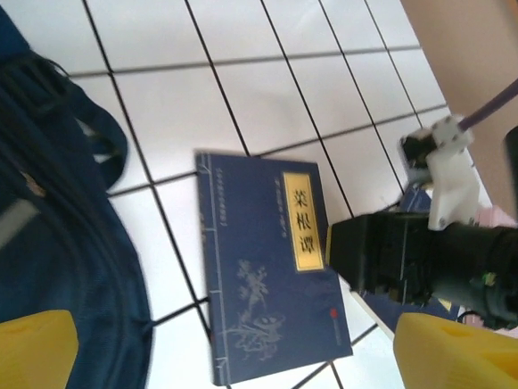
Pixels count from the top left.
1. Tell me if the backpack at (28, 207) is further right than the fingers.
No
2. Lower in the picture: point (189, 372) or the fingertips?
Point (189, 372)
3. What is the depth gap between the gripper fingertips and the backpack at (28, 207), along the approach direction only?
~86 millimeters
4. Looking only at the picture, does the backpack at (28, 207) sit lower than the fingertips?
No
